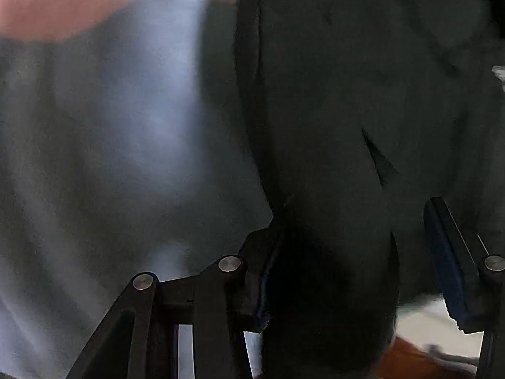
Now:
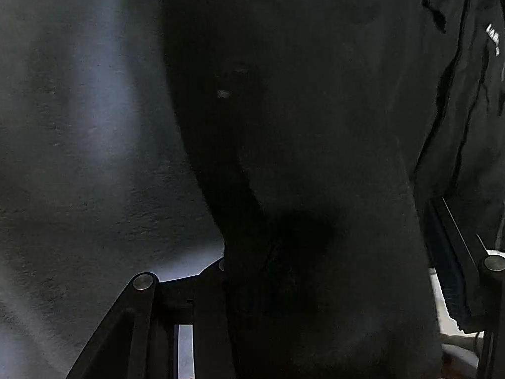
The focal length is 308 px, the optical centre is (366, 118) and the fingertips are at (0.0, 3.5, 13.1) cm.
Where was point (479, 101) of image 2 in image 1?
[495, 140]
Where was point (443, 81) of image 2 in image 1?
[457, 126]
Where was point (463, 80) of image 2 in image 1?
[477, 122]
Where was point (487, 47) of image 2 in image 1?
[503, 88]
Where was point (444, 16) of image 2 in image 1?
[456, 65]
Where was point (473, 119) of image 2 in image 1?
[491, 158]
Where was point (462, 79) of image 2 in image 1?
[476, 122]
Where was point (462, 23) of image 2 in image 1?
[474, 68]
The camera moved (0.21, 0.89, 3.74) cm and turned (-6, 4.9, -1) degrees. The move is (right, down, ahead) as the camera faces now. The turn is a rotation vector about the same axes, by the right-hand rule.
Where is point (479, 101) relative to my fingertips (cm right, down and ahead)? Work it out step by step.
In image 1: (495, 140)
Lens distortion: too large to triangulate
Estimated depth ≈ 32.7 cm
Right of the camera ≈ 12.6 cm
Down from the camera ≈ -1.9 cm
From the fingertips = (right, down, depth) − fingertips = (12.6, -1.9, 32.7) − (0.0, 3.5, 13.1) = (12.6, -5.4, 19.6) cm
Would closing now pinch that exact spot? no
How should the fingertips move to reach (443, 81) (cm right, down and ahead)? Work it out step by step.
In image 1: (457, 126)
Lens distortion: too large to triangulate
Estimated depth ≈ 24.5 cm
Right of the camera ≈ 6.3 cm
Down from the camera ≈ -3.0 cm
From the fingertips = (right, down, depth) − fingertips = (6.3, -3.0, 24.5) − (0.0, 3.5, 13.1) = (6.3, -6.5, 11.4) cm
Would closing now pinch that exact spot? no
